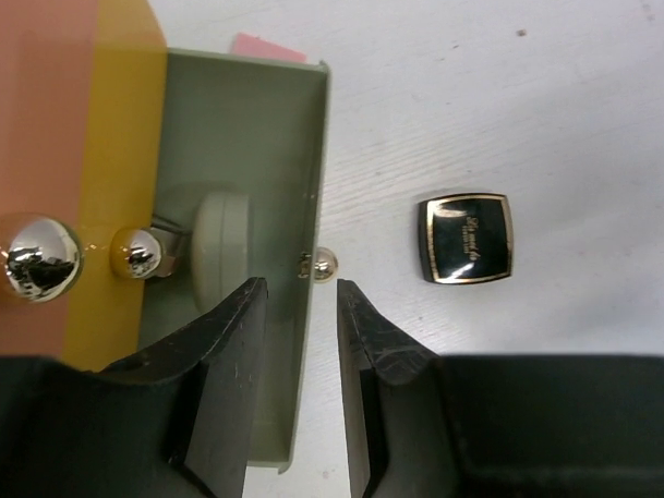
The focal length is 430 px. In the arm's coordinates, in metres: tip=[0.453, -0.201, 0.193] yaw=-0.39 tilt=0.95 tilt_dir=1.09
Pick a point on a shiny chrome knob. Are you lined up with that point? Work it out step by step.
Shiny chrome knob: at (29, 260)
Spot straight below the gripper: (282, 276)
Gap right in the picture ≈ -0.075 m
Gap up in the picture ≈ 0.008 m
Picture right, in the arm's axes = (cos(yaw), sin(yaw)) = (cos(-0.39), sin(-0.39)) = (0.925, -0.380)
Picture up, in the arm's axes = (-sin(yaw), cos(yaw)) = (0.380, 0.925)
Move = gap right × picture right + gap up × picture up = -0.075 × (0.925, -0.380) + 0.008 × (0.380, 0.925) = (-0.066, 0.036) m
Goal = tip + move = (0.453, -0.201) + (-0.066, 0.036) = (0.387, -0.165) m
Length of the move = √((-0.066)² + 0.036²) = 0.075 m
Lined up (within 0.02 m)? 0.075 ≥ 0.02, so no
